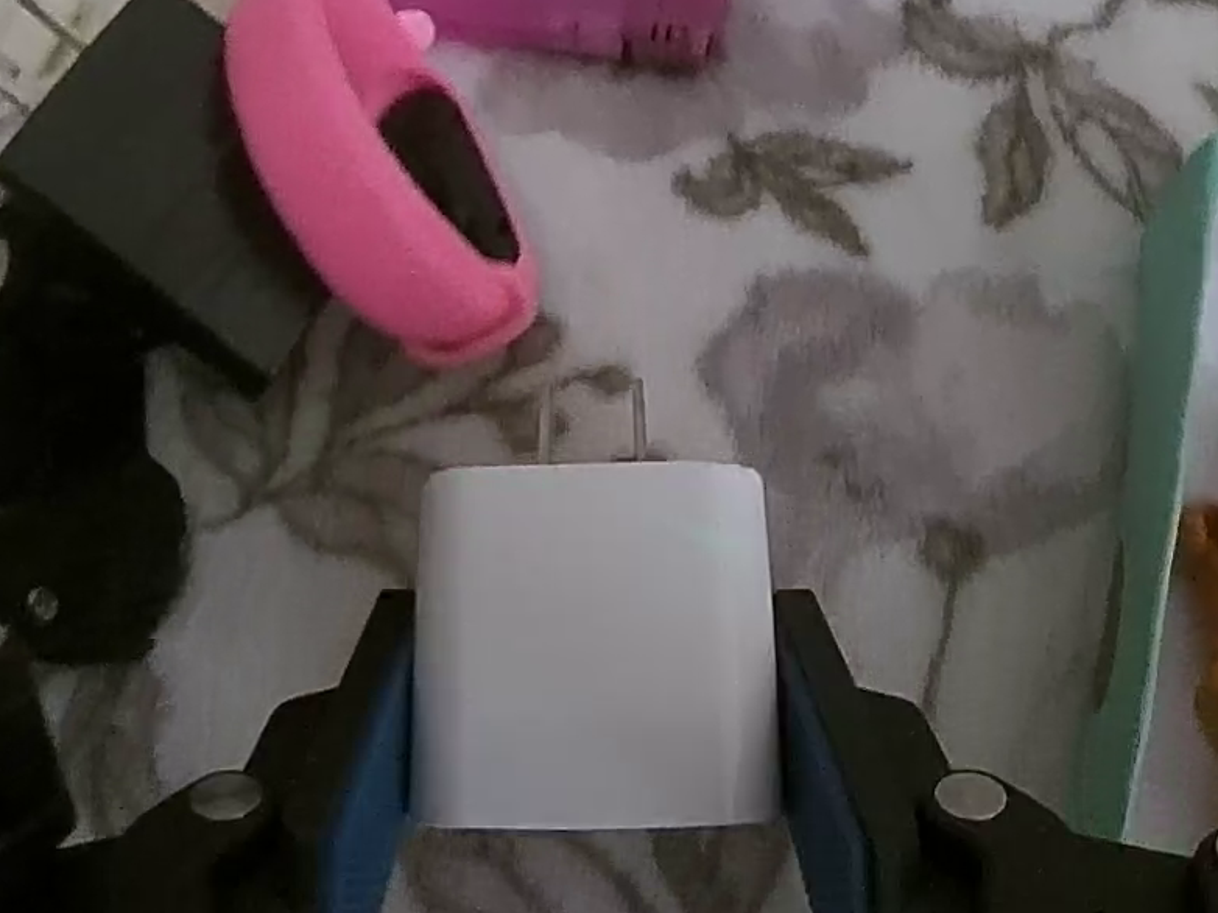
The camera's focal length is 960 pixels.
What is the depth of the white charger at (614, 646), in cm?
10.4
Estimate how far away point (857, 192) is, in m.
0.15
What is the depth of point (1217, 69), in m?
0.15
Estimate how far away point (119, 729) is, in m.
0.13
